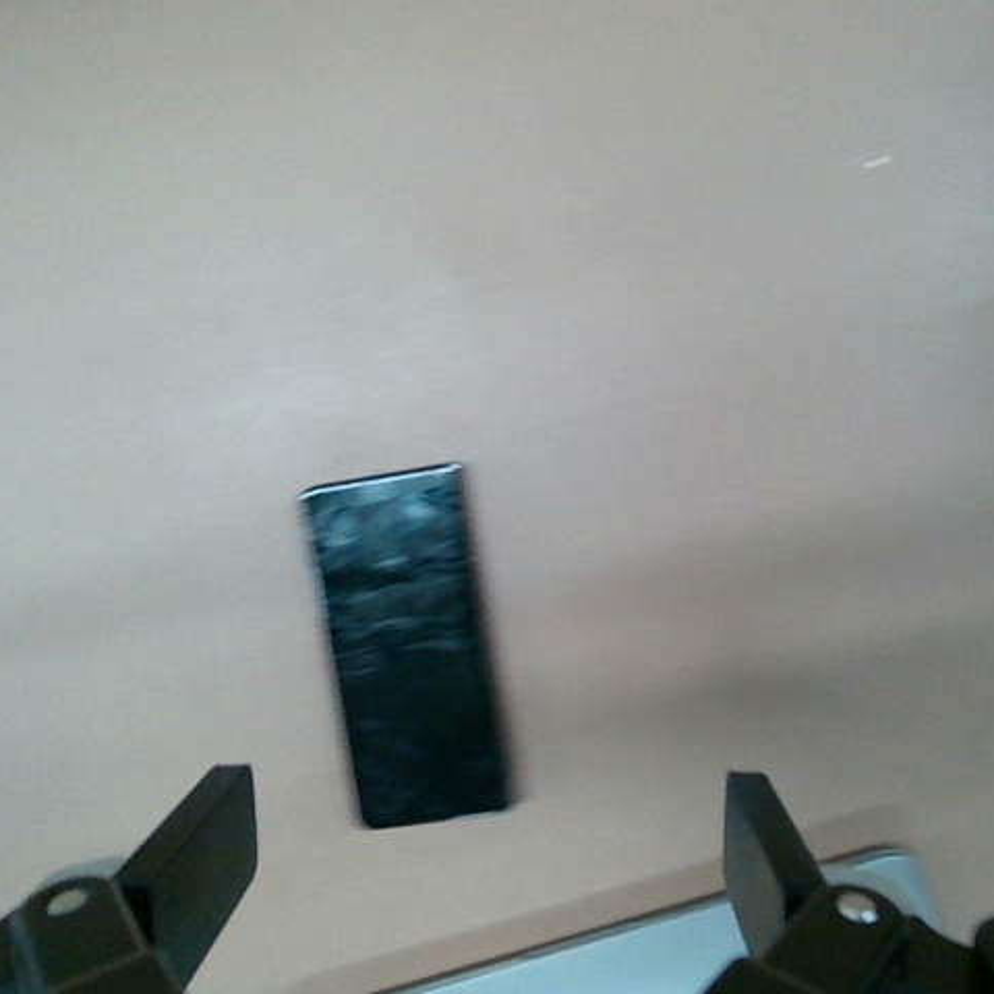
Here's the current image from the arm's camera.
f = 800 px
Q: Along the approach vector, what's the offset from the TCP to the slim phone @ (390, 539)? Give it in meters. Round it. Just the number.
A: 0.20
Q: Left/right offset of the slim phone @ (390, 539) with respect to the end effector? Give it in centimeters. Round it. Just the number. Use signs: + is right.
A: -6
